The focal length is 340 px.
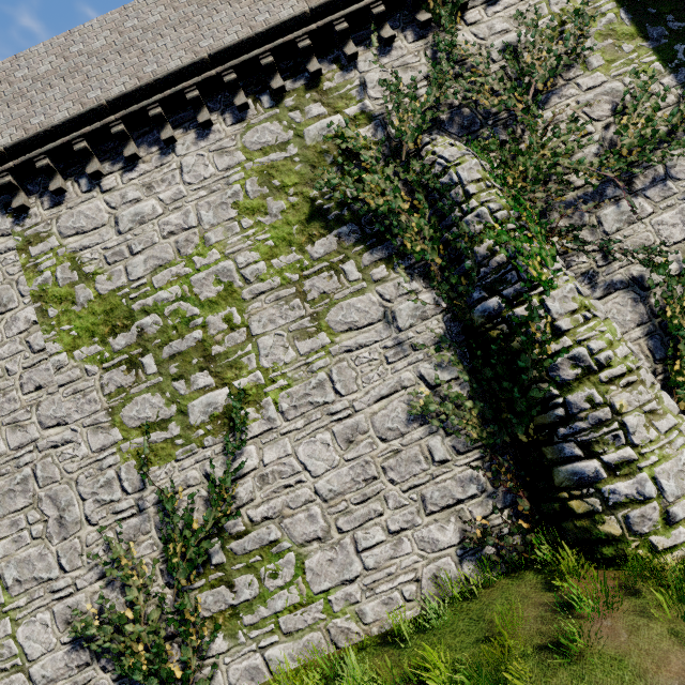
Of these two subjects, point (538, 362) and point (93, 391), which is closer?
point (538, 362)

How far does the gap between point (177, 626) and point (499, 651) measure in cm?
580

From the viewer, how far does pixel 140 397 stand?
7.61m

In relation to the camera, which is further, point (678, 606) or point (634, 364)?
point (634, 364)

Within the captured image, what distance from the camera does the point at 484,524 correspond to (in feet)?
22.2

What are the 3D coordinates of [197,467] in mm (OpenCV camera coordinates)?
(-3088, 2655, 7293)

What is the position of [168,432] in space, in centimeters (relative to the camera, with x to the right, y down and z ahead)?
(-378, 197, 745)

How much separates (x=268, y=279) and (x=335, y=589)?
21.6 feet

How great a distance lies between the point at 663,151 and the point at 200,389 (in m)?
11.3

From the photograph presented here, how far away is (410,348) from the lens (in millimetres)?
7395

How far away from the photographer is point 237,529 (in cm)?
705

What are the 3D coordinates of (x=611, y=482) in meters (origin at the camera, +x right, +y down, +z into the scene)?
(4.51, 2.34, 5.73)

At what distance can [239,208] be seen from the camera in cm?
817

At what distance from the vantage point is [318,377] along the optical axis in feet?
24.4

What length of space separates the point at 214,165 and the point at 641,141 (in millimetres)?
9618

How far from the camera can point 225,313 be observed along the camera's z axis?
25.6 feet

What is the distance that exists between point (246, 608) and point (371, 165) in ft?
31.9

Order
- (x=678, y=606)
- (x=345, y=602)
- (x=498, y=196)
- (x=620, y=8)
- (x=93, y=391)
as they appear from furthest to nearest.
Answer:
1. (x=620, y=8)
2. (x=93, y=391)
3. (x=498, y=196)
4. (x=345, y=602)
5. (x=678, y=606)

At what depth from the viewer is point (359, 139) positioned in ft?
26.3

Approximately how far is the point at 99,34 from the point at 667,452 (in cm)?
1524

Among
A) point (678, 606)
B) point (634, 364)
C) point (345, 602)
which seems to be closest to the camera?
point (678, 606)

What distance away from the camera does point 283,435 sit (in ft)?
23.9
